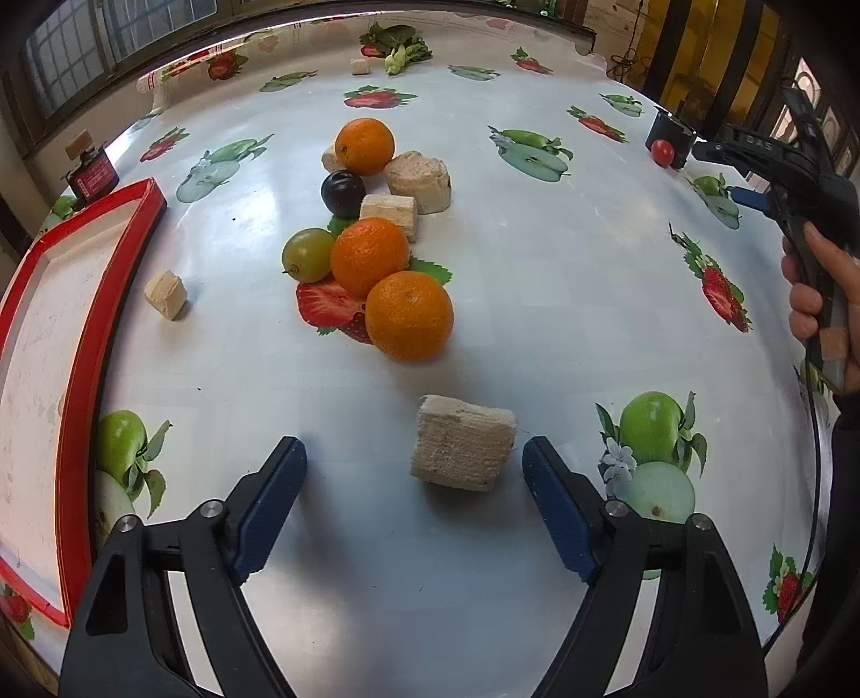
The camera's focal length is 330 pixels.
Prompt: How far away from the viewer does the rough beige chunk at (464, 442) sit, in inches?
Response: approximately 3.9in

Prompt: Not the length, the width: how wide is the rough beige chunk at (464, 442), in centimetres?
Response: approximately 2.9cm

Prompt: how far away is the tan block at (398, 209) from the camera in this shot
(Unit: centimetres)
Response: approximately 15.1cm

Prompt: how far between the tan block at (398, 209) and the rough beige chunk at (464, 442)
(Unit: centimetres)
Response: approximately 11.3cm

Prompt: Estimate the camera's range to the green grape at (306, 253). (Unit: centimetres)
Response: approximately 13.9cm

